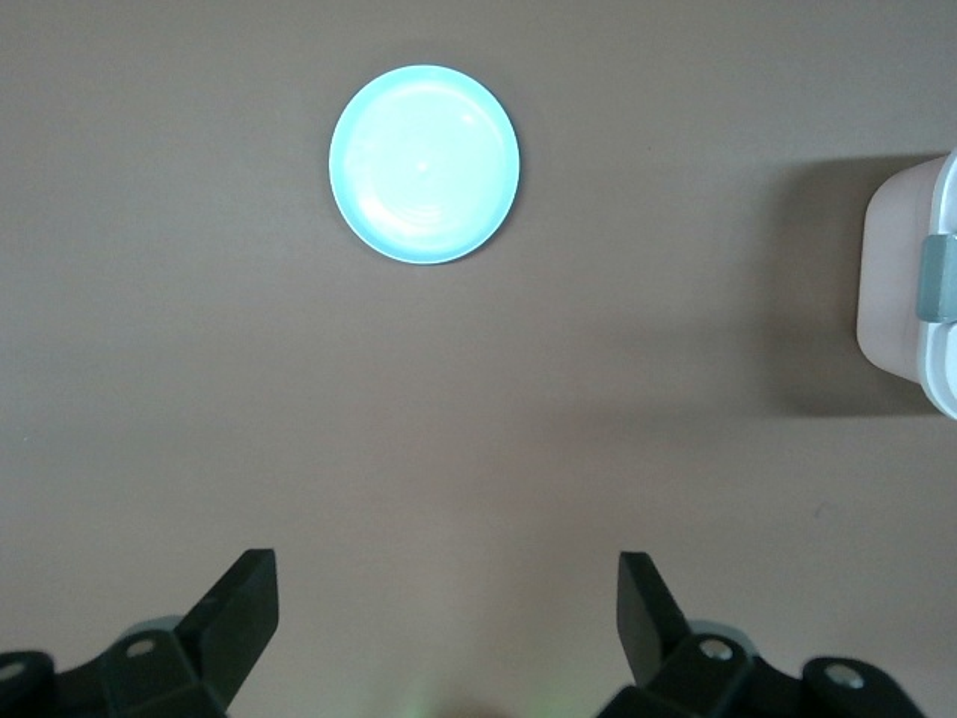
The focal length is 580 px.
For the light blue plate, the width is 7.3 inches.
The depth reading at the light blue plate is 22.3 inches.
